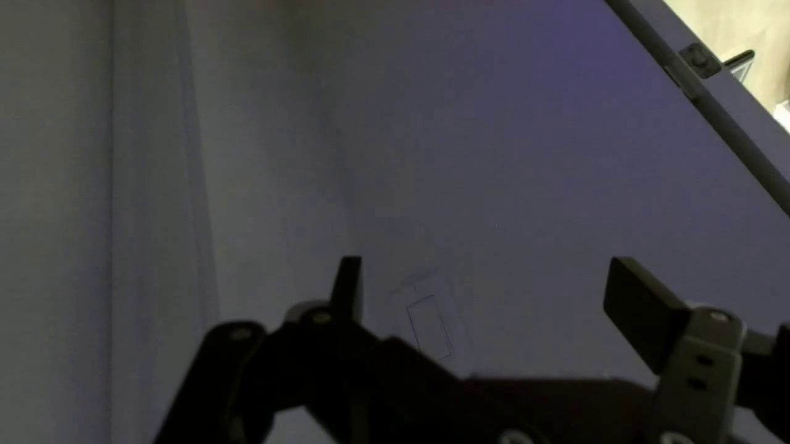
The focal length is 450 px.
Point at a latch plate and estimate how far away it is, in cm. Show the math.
Pixel: (700, 61)
Edges: (689, 45), (713, 74)
Apparent size = √((713 − 689)² + (74 − 45)²) = 38 px
Physical size ≈ 5.1 cm
Depth = focal length × physical size / apparent size = 450 × 5.1 / 38 = 60.4 cm
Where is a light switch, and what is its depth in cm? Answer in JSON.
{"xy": [429, 327], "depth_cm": 47.5}
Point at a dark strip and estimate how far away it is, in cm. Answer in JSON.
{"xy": [740, 141], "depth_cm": 56.4}
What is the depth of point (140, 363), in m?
0.302
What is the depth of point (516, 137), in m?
0.480
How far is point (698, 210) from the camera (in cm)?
37.7
